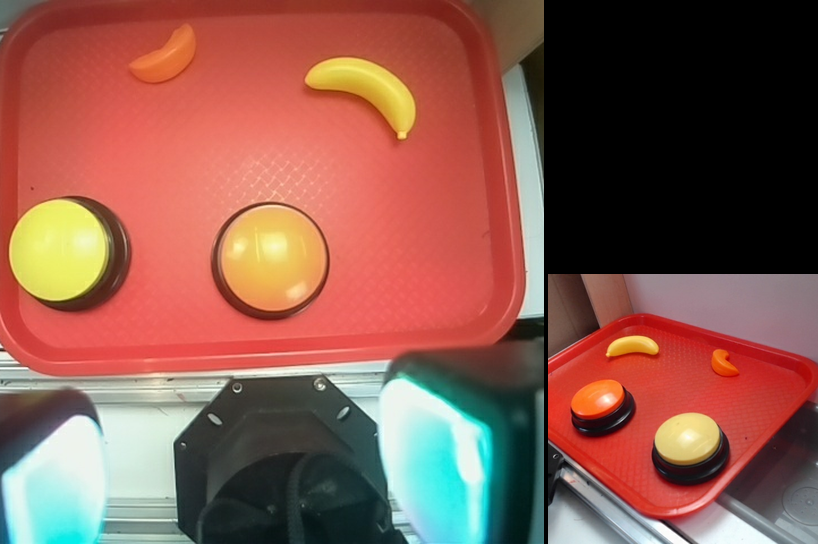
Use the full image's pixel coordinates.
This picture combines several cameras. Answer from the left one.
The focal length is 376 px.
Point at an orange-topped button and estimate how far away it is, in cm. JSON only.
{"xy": [272, 260], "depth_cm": 27.9}
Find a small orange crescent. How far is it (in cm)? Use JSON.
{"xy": [166, 59], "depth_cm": 30.3}
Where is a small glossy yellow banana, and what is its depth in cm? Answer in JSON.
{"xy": [366, 93], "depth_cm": 30.5}
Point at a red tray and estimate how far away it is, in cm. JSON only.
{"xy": [243, 148], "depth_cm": 31.6}
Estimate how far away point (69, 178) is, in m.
0.313
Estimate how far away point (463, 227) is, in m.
0.317
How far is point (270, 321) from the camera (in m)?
0.312
